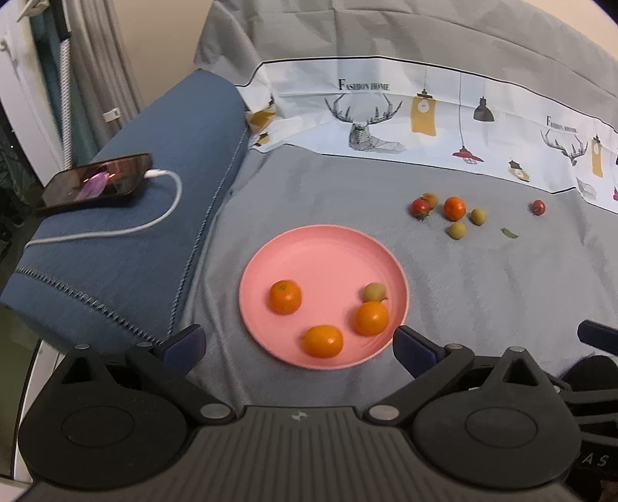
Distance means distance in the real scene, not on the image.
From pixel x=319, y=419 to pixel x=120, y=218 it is 28.0 cm.
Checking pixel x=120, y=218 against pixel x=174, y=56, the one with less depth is pixel x=120, y=218.
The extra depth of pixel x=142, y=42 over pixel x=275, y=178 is 15.8 cm.
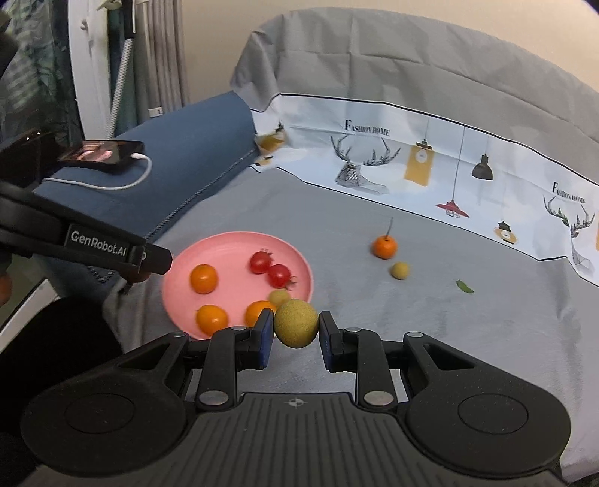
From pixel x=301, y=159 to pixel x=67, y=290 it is 59.4 cm.
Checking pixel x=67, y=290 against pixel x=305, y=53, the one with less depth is pixel x=67, y=290.
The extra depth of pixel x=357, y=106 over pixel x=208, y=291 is 27.6 cm.
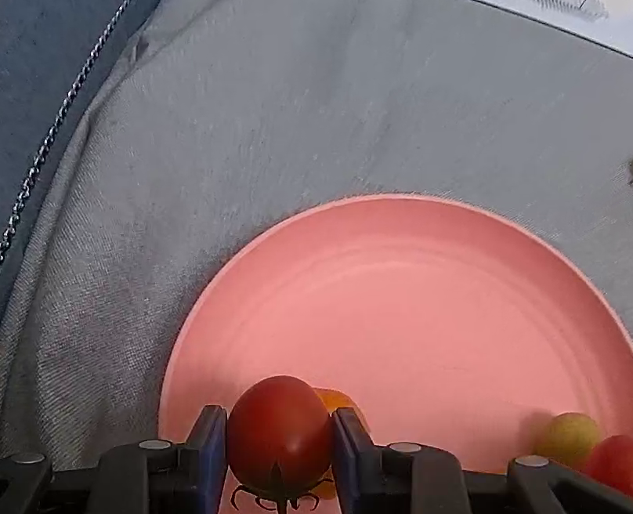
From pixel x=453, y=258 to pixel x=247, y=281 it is 9.3 cm.
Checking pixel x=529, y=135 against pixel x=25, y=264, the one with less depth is pixel x=25, y=264.
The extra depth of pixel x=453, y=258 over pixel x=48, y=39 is 4.2 cm.
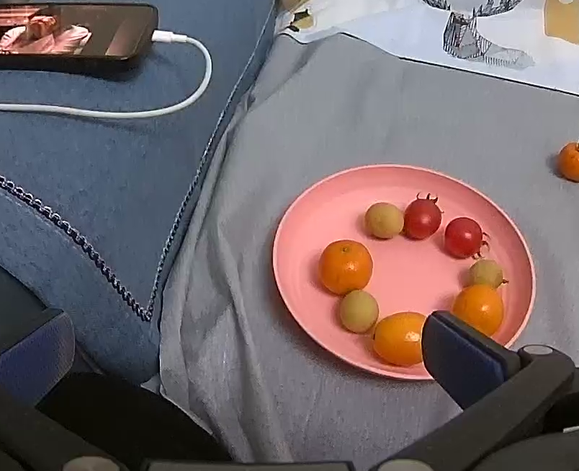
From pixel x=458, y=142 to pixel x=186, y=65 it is 29.1 cm.
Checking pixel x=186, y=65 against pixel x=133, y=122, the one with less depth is pixel x=133, y=122.
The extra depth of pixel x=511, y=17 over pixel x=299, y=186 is 21.2 cm.
